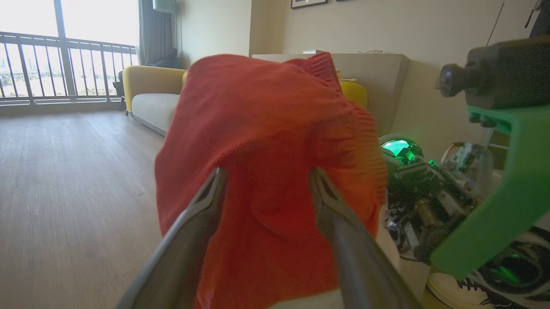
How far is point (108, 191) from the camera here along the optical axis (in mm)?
1068

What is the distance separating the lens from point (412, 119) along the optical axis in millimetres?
1531

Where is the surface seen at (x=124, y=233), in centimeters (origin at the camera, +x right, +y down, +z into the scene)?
(-58.9, 33.9, 81.8)

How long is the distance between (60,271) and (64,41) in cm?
298.0

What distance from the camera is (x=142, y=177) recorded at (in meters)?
1.241

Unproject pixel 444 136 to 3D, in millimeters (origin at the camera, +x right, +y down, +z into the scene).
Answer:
(1176, -80, 1422)

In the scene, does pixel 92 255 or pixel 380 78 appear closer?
pixel 92 255

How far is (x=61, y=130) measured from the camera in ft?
6.005

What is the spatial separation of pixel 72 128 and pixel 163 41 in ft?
5.779

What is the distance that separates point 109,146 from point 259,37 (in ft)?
5.602

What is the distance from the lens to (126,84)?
7.581 ft

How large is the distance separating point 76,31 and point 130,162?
90.15 inches

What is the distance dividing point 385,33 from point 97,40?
3.272 meters

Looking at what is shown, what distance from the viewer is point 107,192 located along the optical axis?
1.052 m

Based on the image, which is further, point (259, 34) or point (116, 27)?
point (116, 27)

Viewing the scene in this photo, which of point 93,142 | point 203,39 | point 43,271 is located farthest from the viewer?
point 203,39

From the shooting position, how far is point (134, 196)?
105.5 centimetres

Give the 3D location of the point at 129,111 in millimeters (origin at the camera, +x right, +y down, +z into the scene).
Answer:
(-1645, -417, 2382)

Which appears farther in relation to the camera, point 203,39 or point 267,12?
point 203,39

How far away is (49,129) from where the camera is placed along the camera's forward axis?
6.037 feet

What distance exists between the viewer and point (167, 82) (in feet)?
8.148

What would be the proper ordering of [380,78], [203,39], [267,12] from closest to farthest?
1. [380,78]
2. [267,12]
3. [203,39]

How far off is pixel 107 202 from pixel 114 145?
2.775ft
